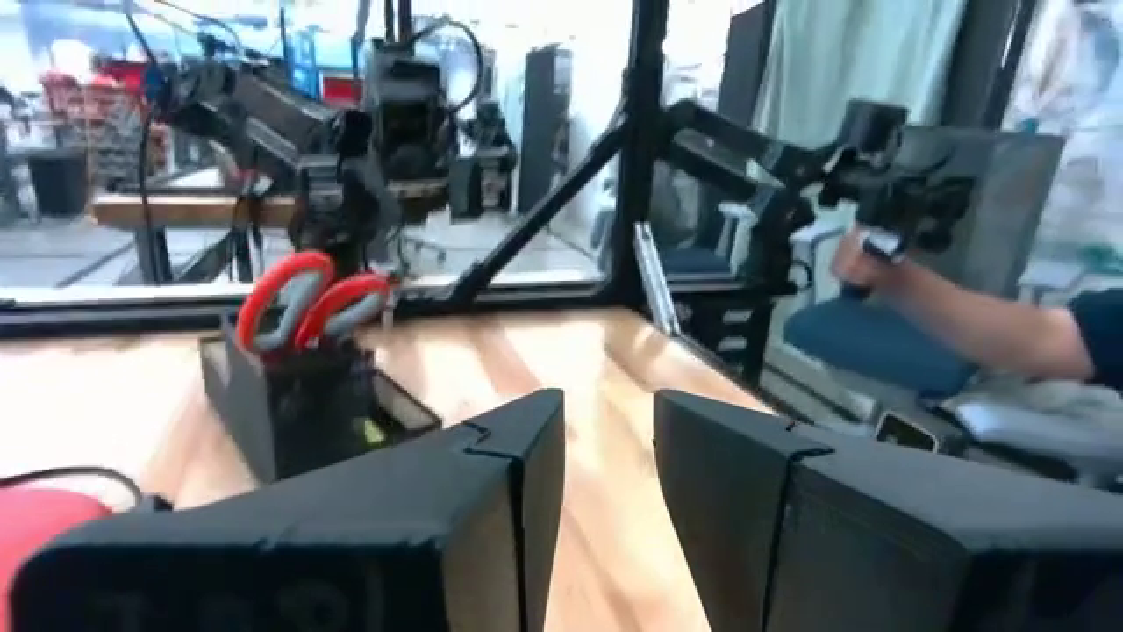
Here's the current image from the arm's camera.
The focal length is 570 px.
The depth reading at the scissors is 30.5 cm.
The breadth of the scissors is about 7.3 cm.
